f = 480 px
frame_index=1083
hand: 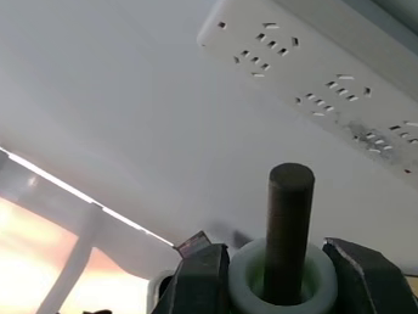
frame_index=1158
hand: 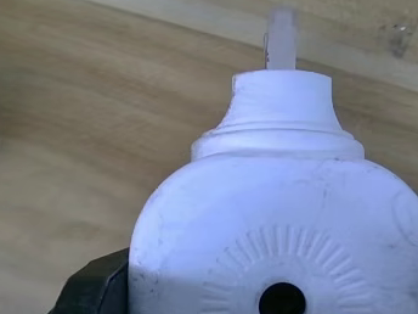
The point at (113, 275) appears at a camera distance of 82 mm.
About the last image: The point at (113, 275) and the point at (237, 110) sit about 39 mm from each other.
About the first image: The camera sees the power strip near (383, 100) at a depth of 201 mm.
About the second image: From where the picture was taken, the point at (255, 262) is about 81 mm away.
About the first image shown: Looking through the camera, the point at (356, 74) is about 195 mm away.
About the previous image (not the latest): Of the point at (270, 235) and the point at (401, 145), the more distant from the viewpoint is the point at (401, 145).
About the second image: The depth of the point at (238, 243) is 81 mm.
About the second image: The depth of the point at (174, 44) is 138 mm.
